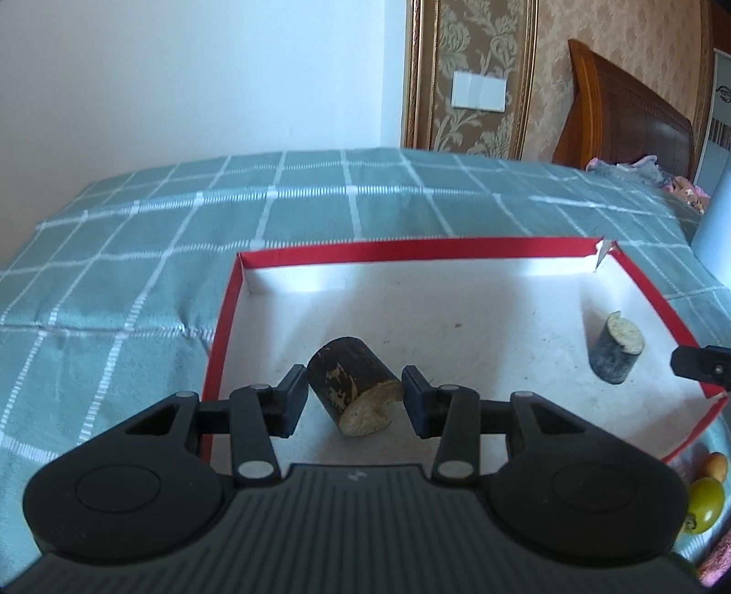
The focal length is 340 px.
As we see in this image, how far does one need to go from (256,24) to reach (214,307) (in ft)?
2.093

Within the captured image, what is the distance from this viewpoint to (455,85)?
66.3 centimetres

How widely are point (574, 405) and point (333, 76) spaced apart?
74.8 cm

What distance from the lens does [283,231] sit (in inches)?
12.05

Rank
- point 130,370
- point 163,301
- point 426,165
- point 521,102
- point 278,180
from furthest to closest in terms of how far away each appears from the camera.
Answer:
point 521,102
point 426,165
point 278,180
point 163,301
point 130,370

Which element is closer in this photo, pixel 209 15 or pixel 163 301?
pixel 163 301

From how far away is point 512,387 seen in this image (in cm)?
17.6

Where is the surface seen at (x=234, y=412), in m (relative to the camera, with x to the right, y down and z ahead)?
(-0.033, 0.033, 0.083)

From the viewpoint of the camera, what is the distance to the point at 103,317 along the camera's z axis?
209 millimetres

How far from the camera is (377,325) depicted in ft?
0.694

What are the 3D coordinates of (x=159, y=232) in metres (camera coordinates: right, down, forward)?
(-0.203, -0.058, 0.307)

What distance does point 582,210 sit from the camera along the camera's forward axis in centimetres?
38.8

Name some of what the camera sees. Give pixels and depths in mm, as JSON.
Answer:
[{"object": "red-rimmed box", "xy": [219, 347], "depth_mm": 162}, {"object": "dark chunk", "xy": [615, 350], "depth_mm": 162}]

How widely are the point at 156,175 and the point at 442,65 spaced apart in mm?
623

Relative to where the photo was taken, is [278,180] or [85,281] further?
[278,180]

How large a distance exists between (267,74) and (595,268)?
2.248 ft

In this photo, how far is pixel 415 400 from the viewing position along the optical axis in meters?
0.108

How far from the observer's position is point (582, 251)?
254 millimetres
